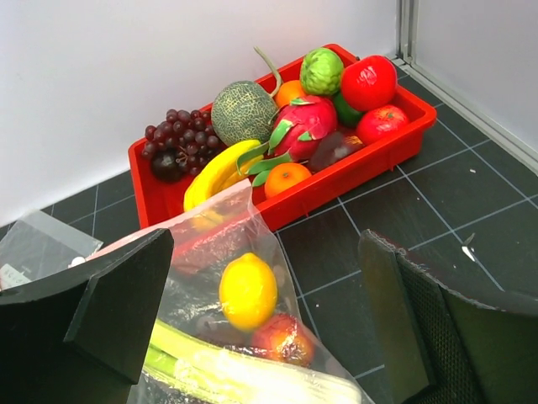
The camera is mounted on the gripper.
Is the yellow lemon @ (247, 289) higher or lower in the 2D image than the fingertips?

Lower

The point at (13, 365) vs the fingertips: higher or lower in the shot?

Lower

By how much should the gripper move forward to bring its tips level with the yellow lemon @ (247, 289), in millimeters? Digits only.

70

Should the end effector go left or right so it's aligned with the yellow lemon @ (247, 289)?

left

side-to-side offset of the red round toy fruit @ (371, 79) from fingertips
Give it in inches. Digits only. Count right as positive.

5.6

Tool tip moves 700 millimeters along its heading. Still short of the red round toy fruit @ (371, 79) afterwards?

No

